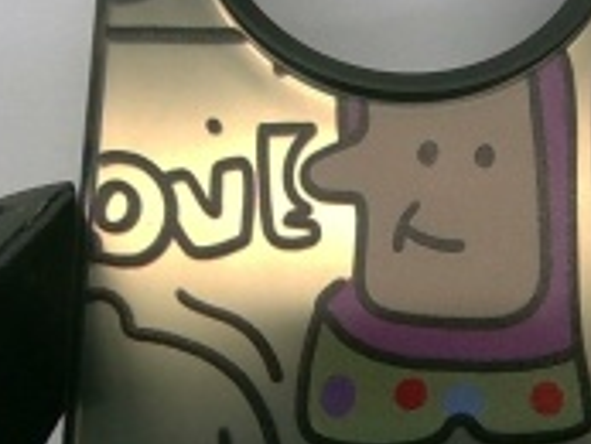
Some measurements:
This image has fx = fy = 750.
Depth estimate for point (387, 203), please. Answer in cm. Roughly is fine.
Around 8cm.
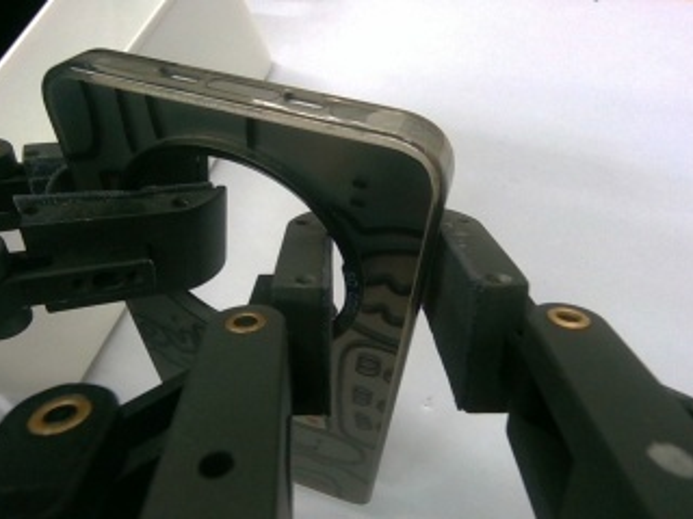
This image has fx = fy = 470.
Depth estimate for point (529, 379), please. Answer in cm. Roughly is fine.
Around 7cm.
